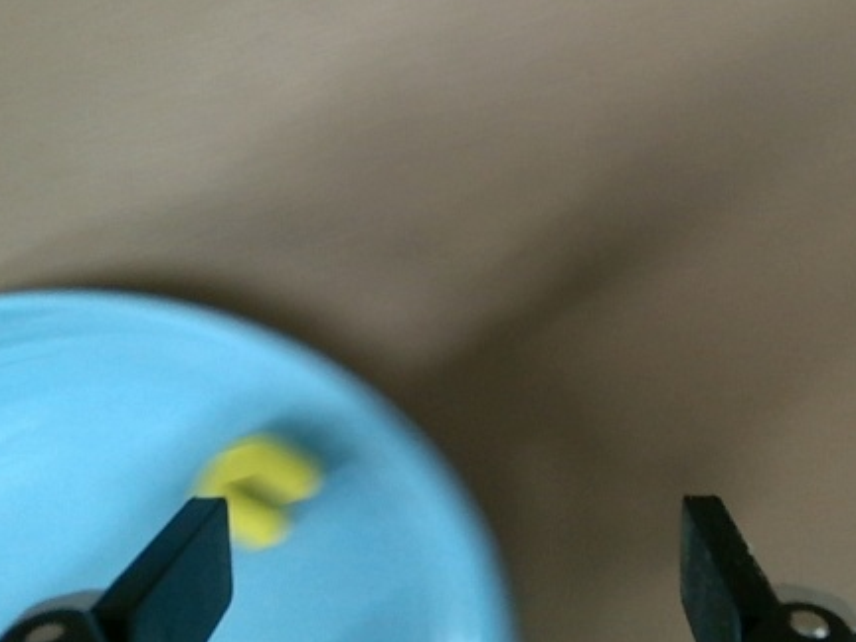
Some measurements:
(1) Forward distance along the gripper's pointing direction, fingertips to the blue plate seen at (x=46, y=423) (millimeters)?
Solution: 19 millimeters
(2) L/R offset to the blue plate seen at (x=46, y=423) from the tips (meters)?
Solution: left: 0.100 meters
